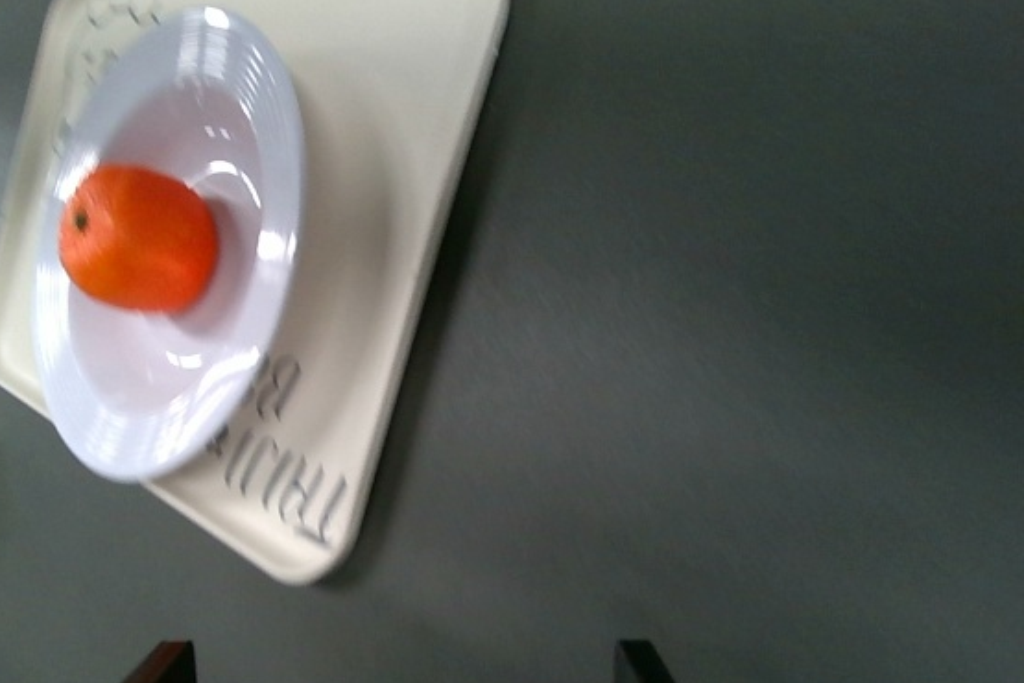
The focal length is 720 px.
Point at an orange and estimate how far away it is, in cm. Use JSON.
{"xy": [135, 244], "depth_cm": 31.7}
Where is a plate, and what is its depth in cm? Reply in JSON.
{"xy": [198, 106], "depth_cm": 34.8}
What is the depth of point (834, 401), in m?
0.192
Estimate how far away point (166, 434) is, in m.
0.331
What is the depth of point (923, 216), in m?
0.184
